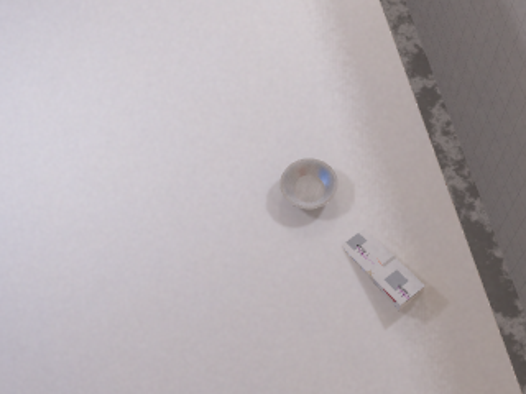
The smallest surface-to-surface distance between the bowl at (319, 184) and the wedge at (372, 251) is 58 millimetres.
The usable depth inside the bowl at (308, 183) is 16 millimetres.
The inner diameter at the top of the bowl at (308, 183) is 71 millimetres.
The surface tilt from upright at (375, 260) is 79°.
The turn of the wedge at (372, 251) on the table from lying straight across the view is 54°.
